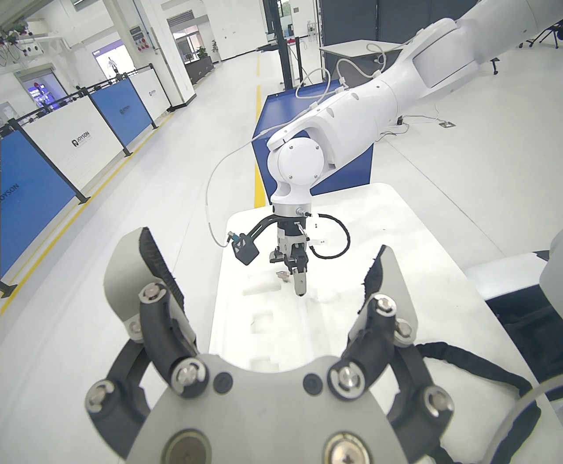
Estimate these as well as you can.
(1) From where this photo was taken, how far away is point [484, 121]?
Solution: 198 centimetres
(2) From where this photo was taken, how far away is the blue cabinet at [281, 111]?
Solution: 94 centimetres
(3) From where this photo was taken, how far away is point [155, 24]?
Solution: 420 centimetres
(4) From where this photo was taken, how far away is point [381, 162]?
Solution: 191 centimetres
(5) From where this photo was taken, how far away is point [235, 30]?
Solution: 558 centimetres
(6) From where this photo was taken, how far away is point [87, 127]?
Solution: 300 centimetres
